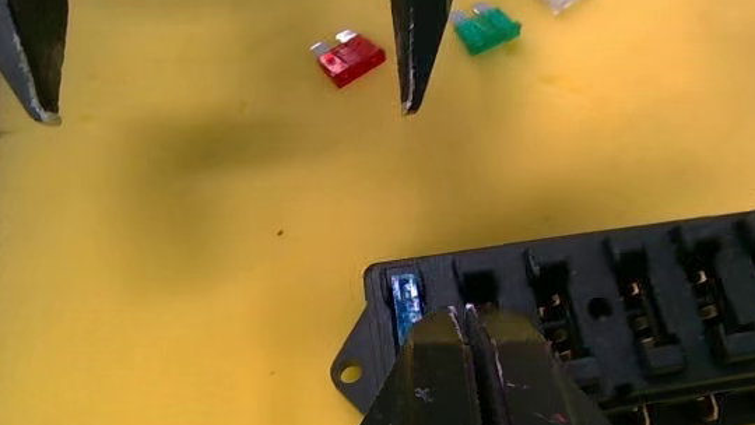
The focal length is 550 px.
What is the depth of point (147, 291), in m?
0.14
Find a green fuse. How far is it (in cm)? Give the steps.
Position in the image: (484, 30)
Edge pixels: (457, 36), (511, 18)
Size in pixels = √((511 − 457)² + (36 − 18)²) = 57 px
Physical size ≈ 1.9 cm
Depth = focal length × physical size ÷ size in pixels = 550 × 1.9 ÷ 57 = 18.3 cm
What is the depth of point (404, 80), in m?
0.11
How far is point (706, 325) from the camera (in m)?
0.11
